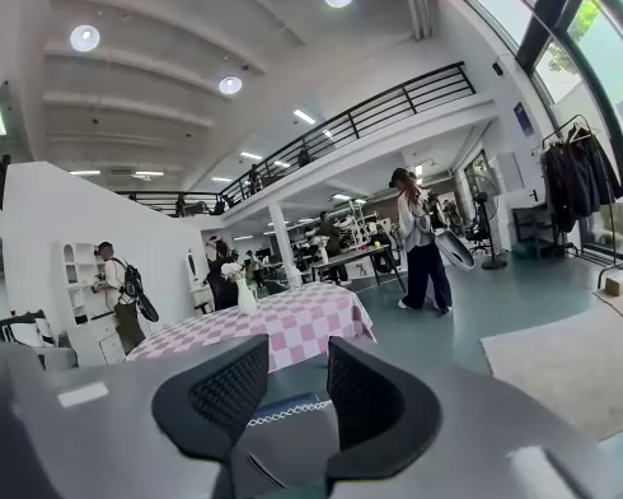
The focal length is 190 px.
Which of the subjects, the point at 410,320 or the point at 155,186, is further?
the point at 155,186

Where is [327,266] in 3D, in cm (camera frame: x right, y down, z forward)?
(20.7, 22.2, 246.3)

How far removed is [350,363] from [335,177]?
4.402m

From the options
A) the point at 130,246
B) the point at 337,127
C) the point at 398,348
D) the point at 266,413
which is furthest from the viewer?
the point at 337,127

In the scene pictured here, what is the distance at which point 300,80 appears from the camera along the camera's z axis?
12.306 feet

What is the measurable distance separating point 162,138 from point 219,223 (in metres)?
3.339

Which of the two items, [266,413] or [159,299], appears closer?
[266,413]

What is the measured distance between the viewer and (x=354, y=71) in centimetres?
338.2

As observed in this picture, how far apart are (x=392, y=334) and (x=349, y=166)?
3.257 metres

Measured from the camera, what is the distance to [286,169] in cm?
453.2

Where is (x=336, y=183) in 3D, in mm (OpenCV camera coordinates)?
(643, -1664, 4713)

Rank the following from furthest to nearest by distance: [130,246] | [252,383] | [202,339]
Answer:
[130,246], [202,339], [252,383]

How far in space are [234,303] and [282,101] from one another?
4877 millimetres

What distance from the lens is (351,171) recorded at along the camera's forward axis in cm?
404.0

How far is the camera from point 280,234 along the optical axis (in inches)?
187.69

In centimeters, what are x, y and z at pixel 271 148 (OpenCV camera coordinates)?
(-113.7, -295.8, 510.3)

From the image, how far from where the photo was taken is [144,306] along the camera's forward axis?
6.240 ft

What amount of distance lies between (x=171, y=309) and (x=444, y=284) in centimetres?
399.6

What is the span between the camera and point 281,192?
458.8 cm

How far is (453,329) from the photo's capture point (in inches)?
57.11

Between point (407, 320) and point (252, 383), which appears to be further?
point (407, 320)

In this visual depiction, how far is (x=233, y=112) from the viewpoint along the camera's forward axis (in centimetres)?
455.6

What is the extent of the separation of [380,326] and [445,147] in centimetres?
454.2
